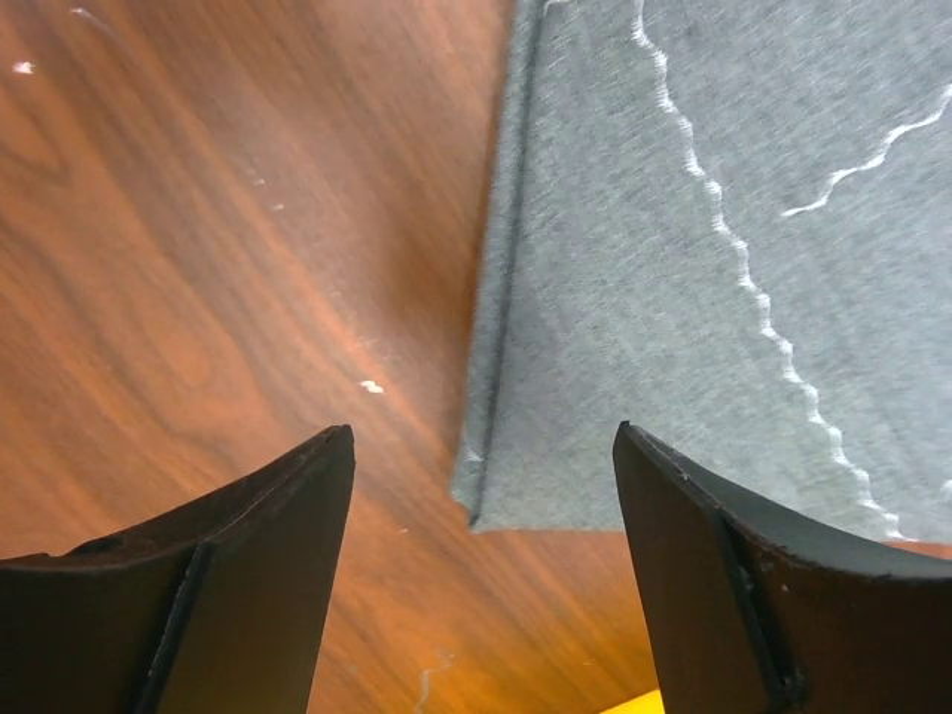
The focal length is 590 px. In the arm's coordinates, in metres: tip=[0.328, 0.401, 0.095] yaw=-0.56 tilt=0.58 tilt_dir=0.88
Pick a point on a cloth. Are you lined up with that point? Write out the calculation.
Cloth: at (659, 290)
Where the gripper would land: (467, 357)
Offset right in the image ≈ 0.072 m
Offset up in the image ≈ 0.024 m
Image right, in the arm's axes = (cos(yaw), sin(yaw)) = (cos(-0.56), sin(-0.56)) = (0.847, -0.531)
Image up, in the arm's axes = (-sin(yaw), cos(yaw)) = (0.531, 0.847)
Move = offset right × image right + offset up × image up = 0.072 × (0.847, -0.531) + 0.024 × (0.531, 0.847) = (0.074, -0.018) m
Target = tip + move = (0.328, 0.401) + (0.074, -0.018) = (0.402, 0.383) m
Distance to move = √(0.074² + (-0.018)²) = 0.076 m
Lined up (within 0.02 m)? 0.076 ≥ 0.02, so no
